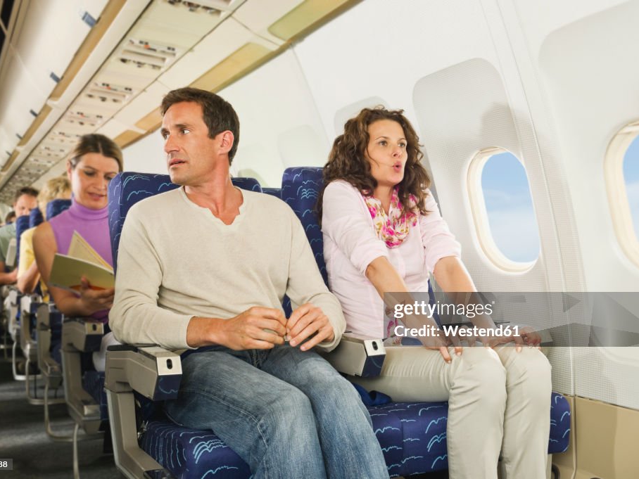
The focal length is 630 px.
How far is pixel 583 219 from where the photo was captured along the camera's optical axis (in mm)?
3058

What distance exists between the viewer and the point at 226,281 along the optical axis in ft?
7.17

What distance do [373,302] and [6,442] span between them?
2.72 meters

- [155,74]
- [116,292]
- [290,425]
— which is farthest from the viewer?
[155,74]

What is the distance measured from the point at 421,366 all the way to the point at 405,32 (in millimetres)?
2060

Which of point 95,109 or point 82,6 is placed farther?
point 95,109

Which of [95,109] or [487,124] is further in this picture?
[95,109]

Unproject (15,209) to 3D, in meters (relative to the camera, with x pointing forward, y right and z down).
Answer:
(7.70, -3.72, -0.36)

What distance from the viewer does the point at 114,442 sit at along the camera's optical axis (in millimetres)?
2103

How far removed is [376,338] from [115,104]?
5.31m

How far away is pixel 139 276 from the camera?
2074mm

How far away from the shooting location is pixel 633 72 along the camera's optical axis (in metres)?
2.58

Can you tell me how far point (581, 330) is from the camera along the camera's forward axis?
311 cm

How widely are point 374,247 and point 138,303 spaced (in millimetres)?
959

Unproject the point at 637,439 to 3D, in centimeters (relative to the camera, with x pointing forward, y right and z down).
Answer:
(276, 138, 87)

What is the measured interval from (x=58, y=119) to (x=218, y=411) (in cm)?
720

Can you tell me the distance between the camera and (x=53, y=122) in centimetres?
825

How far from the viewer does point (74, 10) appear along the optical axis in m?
4.56

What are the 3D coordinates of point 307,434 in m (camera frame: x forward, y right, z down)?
(1.74, -0.03, 0.54)

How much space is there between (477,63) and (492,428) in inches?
74.1

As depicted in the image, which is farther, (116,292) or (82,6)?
(82,6)

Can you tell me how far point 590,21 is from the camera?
8.60 feet

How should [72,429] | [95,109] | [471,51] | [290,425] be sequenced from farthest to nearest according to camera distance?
[95,109]
[72,429]
[471,51]
[290,425]
